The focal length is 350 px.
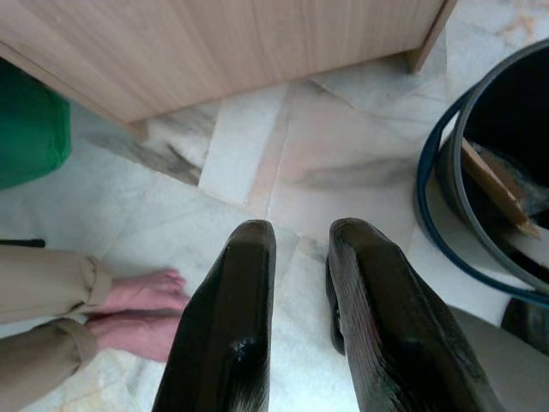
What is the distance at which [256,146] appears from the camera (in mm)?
716

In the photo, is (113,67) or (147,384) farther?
(147,384)

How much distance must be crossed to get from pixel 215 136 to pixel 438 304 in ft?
2.309

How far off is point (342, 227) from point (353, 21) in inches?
19.22

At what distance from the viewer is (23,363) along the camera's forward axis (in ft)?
1.612

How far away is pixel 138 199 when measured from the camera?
29.31 inches

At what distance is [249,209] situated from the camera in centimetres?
70.1

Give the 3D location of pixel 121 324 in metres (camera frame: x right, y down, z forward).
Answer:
(-0.287, 0.215, 0.643)

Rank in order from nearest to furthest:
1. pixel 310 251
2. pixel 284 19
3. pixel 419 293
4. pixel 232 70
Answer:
pixel 419 293, pixel 284 19, pixel 232 70, pixel 310 251

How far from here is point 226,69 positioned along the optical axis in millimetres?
547

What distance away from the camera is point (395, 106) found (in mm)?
693

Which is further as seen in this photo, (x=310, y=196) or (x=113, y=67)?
(x=310, y=196)

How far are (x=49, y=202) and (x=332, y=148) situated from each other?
0.653 metres

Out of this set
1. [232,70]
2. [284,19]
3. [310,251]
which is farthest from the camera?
[310,251]

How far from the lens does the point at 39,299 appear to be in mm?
450

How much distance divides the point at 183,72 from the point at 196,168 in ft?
0.772

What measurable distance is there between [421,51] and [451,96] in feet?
0.394

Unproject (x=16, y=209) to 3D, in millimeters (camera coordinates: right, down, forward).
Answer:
(-618, 6, 830)

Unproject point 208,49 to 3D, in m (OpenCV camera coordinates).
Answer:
(-0.096, -0.218, 0.485)

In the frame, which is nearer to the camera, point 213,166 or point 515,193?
point 515,193

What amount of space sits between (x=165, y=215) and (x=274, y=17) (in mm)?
444

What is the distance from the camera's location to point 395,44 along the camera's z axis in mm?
581

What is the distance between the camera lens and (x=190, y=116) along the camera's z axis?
0.743 meters
